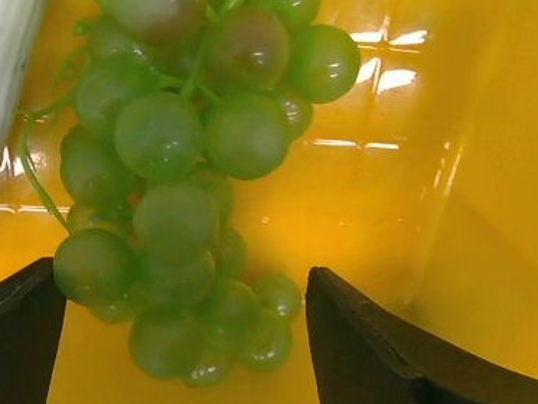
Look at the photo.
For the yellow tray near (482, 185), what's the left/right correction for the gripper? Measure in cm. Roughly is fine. right: 8 cm
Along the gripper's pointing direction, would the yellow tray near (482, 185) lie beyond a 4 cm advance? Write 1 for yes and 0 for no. 0
